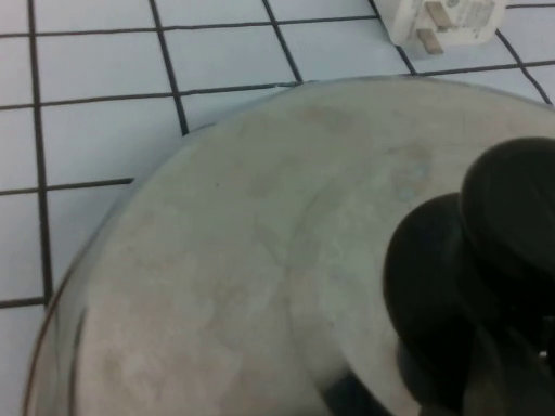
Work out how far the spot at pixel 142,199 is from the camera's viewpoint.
16.1 centimeters, roughly.
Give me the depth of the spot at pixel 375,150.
The camera is 17.6 centimeters from the spot at pixel 375,150.
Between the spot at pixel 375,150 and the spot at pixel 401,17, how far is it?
About 10.5 centimeters, straight-line.
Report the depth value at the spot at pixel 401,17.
26.0 centimeters from the camera.
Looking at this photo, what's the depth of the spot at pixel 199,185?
About 16.4 centimeters.
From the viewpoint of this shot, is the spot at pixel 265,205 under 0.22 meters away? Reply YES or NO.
YES
